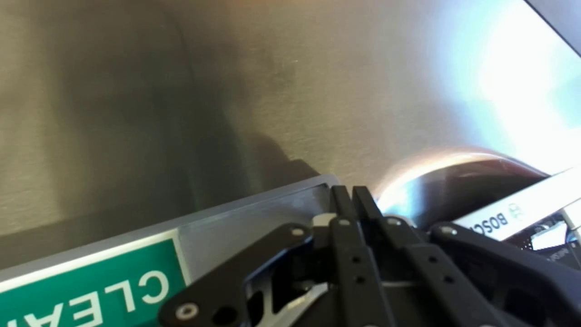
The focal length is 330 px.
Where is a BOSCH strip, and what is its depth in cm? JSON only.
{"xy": [492, 222], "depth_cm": 19.6}
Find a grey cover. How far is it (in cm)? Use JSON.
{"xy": [254, 222], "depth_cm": 16.6}
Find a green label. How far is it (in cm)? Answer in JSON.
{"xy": [113, 284], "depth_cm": 13.7}
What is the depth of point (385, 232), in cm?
12.4
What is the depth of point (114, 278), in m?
0.138
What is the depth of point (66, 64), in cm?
19.1
